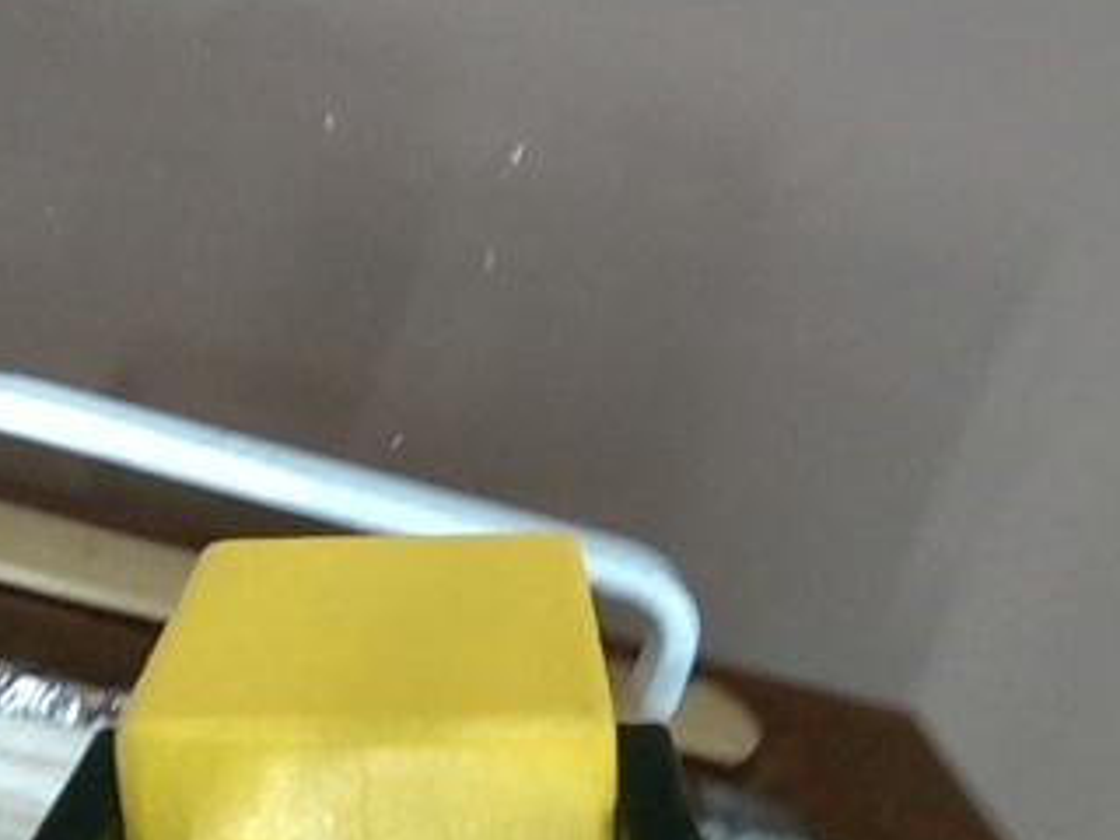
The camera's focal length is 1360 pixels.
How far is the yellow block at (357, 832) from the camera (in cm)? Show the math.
Real size ~ 4.8 cm
Opposite edges: (127, 832), (610, 832)
Apparent size = 610 - 127 = 483 px
Depth = focal length * real size / apparent size = 1360 * 4.8 / 483 = 13.5 cm
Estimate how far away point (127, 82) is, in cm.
38.6
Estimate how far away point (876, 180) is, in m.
0.408
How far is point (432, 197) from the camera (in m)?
0.401
